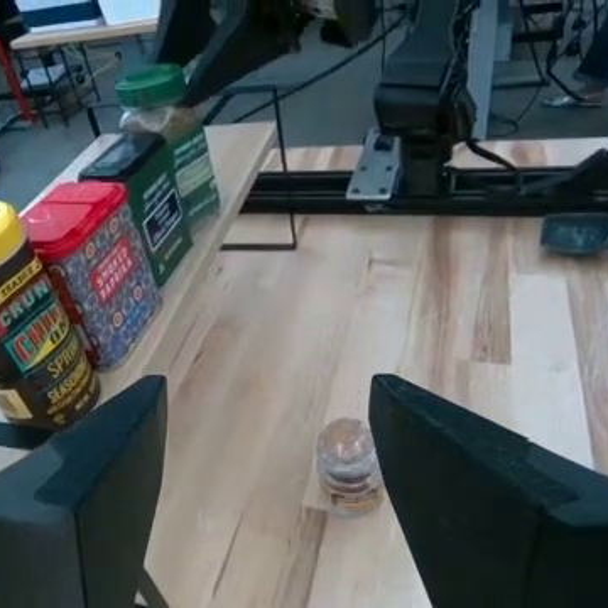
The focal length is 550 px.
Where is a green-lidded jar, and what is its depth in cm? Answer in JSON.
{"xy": [149, 90], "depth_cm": 33.3}
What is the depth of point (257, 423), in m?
0.438
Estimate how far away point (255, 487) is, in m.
0.394
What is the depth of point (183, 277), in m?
0.351
